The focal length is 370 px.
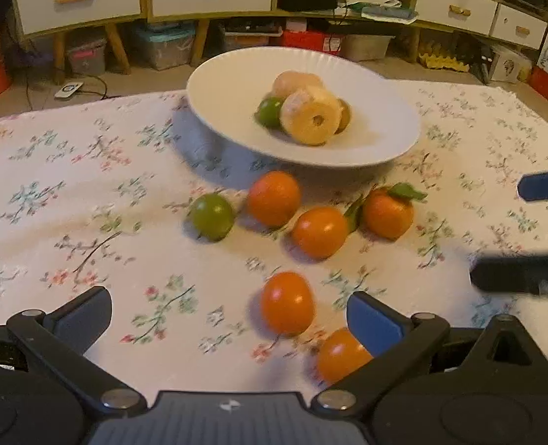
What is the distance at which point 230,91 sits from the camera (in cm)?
33.2

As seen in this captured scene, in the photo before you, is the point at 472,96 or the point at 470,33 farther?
the point at 470,33

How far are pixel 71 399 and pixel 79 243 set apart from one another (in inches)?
7.56

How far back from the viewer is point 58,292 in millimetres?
194

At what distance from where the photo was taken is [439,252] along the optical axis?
0.846ft

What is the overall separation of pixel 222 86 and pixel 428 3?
47.35 inches

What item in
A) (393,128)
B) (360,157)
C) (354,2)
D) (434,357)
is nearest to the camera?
(434,357)

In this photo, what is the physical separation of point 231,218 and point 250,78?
0.18 meters

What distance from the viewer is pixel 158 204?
0.25 metres

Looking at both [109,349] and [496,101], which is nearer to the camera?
[109,349]

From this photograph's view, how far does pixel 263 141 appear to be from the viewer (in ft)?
0.95

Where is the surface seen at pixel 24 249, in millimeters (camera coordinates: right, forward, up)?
(-168, 208, -20)

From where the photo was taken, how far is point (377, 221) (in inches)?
10.07

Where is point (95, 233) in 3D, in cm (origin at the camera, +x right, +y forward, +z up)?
(-12.1, 22.9, -0.9)

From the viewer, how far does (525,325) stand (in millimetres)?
216

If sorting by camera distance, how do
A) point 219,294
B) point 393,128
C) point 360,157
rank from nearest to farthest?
point 219,294
point 360,157
point 393,128

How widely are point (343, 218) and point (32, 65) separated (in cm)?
114.5

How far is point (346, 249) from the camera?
254 millimetres

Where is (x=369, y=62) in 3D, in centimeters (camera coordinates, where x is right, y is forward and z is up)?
(37.6, 127.3, 59.7)

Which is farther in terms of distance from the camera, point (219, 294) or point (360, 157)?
point (360, 157)

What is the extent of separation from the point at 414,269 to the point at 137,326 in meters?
0.19

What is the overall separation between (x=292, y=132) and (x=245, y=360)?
188 millimetres

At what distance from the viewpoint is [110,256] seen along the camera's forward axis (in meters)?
0.22
